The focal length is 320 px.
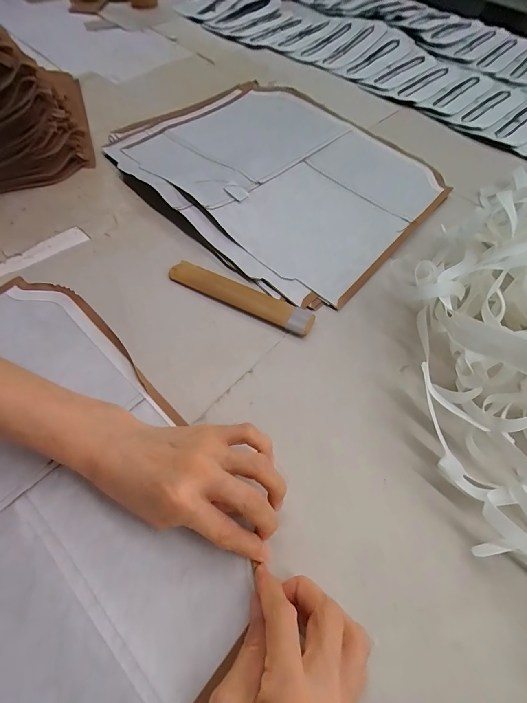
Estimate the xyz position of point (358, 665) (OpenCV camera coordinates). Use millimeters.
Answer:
(54, 179, 184)

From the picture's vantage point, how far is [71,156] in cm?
47.0

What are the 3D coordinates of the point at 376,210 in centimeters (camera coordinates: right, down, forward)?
(15.0, -18.8, 43.2)

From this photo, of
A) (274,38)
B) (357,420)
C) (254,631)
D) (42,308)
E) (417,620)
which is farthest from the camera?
(274,38)

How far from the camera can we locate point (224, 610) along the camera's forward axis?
0.729ft

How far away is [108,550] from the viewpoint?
0.238 metres

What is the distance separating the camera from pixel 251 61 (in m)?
0.729

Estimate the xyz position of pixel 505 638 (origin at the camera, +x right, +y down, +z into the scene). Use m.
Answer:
(0.166, 0.196, 0.222)

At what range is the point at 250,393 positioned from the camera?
1.008ft

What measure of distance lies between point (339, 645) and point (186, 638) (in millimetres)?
101

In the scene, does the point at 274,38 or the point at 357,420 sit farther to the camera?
the point at 274,38

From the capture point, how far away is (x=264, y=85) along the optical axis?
0.610m

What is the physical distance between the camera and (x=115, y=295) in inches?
14.12

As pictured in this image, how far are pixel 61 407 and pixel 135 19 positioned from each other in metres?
1.065

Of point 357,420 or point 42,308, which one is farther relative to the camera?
point 42,308

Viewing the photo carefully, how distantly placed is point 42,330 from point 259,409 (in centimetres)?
23.4

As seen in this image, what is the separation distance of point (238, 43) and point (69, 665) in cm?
108.9

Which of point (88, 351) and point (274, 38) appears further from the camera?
point (274, 38)

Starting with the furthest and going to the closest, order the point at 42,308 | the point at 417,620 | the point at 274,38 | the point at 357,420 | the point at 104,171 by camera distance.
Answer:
the point at 274,38 > the point at 104,171 > the point at 42,308 > the point at 357,420 > the point at 417,620

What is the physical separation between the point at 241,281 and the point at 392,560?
298 millimetres

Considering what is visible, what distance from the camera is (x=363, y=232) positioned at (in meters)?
0.409

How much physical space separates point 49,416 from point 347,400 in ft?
0.801

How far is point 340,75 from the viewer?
26.12 inches
